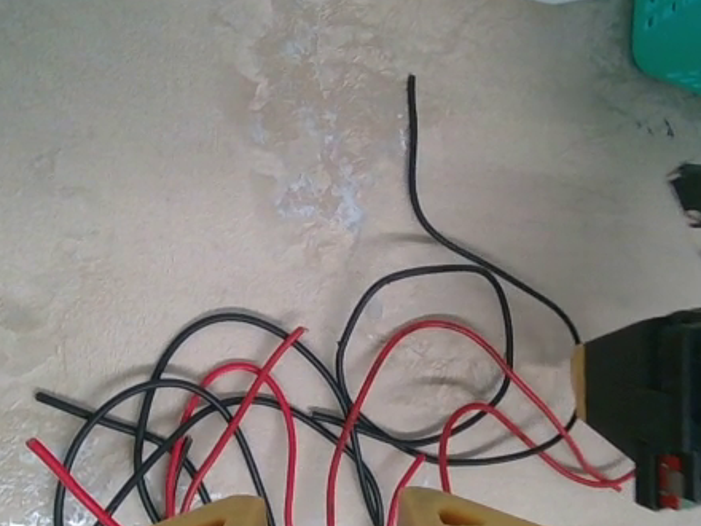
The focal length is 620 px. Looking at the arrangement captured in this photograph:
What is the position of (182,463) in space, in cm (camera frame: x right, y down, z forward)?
(-6.5, 7.8, 23.6)

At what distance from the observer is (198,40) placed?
25.1 cm

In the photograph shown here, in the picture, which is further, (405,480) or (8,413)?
(405,480)

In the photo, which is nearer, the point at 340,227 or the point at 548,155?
the point at 340,227

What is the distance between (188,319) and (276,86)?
10.5cm

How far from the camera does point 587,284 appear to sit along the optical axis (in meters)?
0.339

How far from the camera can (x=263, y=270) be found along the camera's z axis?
258mm

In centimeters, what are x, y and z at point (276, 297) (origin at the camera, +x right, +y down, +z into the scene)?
(-3.1, 1.5, 26.0)

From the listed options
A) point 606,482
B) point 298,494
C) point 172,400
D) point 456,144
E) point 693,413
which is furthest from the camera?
point 606,482

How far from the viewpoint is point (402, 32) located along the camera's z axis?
29.5 cm

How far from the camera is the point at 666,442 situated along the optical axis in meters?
0.214

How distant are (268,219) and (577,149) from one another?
18.0 centimetres

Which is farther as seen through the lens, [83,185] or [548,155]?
[548,155]

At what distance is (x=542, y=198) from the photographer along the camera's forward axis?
328mm

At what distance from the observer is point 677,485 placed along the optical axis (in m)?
0.214

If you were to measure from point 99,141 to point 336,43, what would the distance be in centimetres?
11.3

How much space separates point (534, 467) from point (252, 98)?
0.226m

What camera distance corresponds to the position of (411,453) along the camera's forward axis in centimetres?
28.3

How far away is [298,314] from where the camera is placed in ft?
0.866

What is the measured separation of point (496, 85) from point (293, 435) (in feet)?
0.649

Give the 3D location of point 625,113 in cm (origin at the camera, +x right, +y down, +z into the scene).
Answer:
(15.4, -8.3, 35.9)

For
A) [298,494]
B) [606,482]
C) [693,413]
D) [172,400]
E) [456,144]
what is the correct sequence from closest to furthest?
[693,413] → [172,400] → [298,494] → [456,144] → [606,482]

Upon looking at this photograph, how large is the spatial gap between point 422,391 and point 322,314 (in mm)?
63
